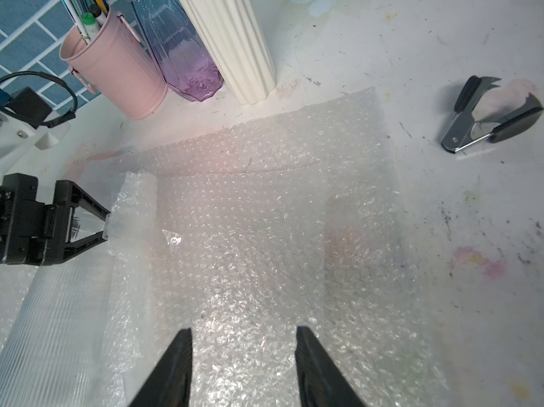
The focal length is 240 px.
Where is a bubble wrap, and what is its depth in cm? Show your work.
Position in the image: (275, 193)
Edges: (110, 320), (402, 248)
Span in the image = √((402 - 110)² + (320 - 248)²) = 301 px
Real span ≈ 30.0 cm
Depth = focal length × real span / span in the image = 240 × 30.0 / 301 = 23.9 cm
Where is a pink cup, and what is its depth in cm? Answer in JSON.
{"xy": [110, 64], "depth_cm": 32.4}
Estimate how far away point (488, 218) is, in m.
0.174
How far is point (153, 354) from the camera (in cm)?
23.8
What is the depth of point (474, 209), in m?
0.179
